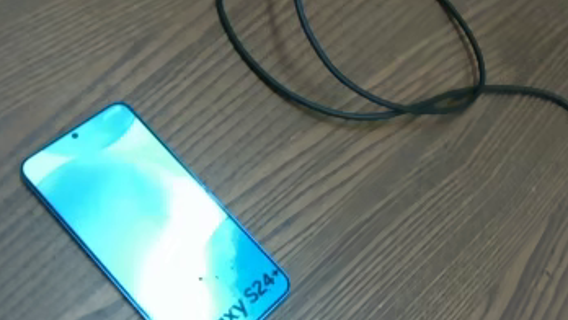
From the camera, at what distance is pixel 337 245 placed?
333 millimetres

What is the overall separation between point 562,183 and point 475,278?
0.12 m

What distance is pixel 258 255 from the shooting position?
12.15 inches

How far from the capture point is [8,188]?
0.30 meters

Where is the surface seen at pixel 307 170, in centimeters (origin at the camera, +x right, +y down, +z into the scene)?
(1.6, 0.8, 35.1)

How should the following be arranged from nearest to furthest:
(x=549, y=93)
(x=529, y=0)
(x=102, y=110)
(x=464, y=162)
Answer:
1. (x=102, y=110)
2. (x=464, y=162)
3. (x=549, y=93)
4. (x=529, y=0)

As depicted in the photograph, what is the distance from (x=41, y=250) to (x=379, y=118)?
230 mm

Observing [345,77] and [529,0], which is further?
[529,0]

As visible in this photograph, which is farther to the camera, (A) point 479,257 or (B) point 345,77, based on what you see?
(B) point 345,77

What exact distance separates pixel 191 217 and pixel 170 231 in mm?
14

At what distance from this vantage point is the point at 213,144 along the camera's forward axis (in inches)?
13.55

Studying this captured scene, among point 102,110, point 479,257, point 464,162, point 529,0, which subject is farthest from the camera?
point 529,0

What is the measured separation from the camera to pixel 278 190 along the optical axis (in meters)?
0.34

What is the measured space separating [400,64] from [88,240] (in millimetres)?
259

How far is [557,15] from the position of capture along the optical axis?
481 millimetres

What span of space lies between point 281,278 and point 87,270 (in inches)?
4.29

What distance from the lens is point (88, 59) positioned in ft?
1.15

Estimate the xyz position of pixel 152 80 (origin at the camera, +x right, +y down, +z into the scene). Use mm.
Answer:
(-86, -51, 355)

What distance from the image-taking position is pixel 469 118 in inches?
15.90

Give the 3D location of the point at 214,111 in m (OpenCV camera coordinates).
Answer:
(-0.046, -0.031, 0.355)

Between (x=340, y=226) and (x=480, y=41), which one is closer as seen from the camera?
(x=340, y=226)

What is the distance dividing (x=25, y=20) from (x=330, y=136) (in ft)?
0.70

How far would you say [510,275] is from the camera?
0.35m
